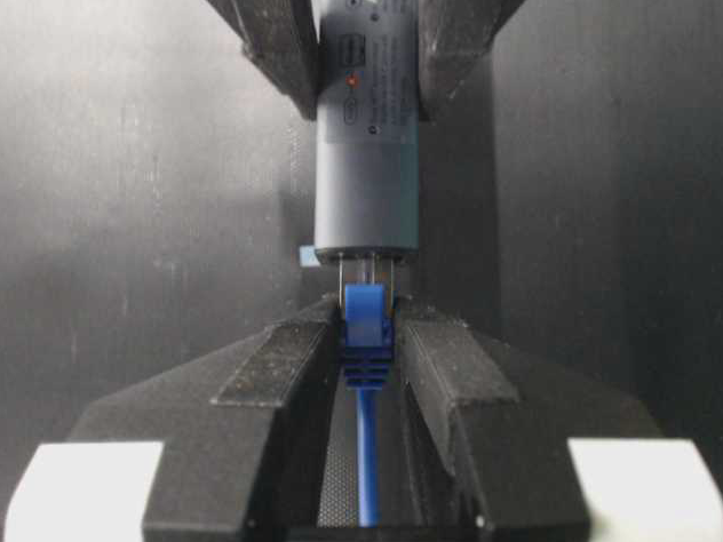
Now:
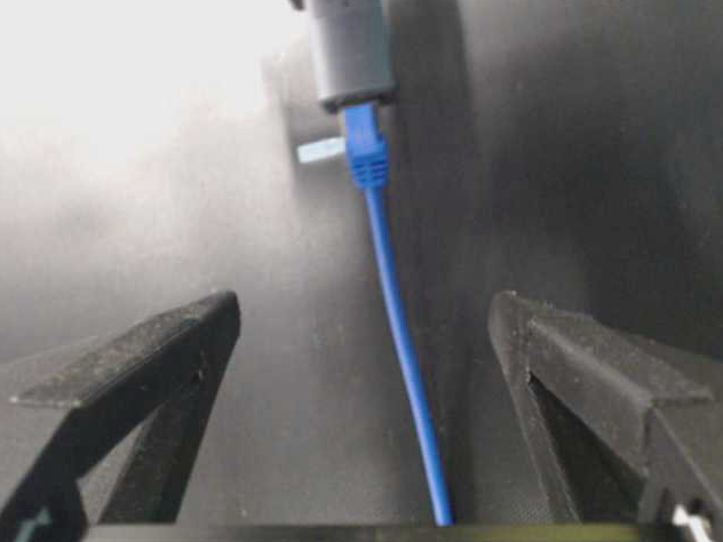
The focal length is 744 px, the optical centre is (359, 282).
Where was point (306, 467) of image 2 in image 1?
out of view
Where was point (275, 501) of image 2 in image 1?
out of view
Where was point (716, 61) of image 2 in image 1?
out of view
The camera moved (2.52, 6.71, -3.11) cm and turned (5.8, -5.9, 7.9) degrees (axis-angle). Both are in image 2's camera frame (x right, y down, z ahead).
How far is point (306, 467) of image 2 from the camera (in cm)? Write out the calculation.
In image 1: out of view, so can't triangulate
Depth ≈ 23.4 cm
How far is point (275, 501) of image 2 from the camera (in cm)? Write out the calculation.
In image 1: out of view, so can't triangulate
Depth ≈ 23.3 cm
